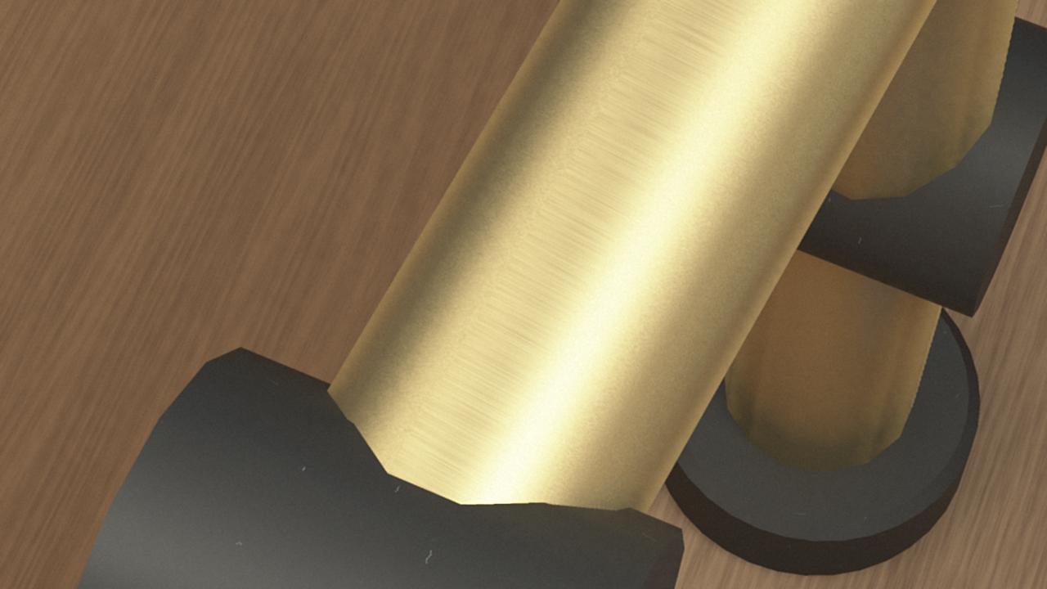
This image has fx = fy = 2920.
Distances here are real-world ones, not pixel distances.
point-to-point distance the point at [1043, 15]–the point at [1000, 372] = 14 cm
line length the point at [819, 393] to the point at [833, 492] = 5 cm
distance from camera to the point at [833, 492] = 86 cm
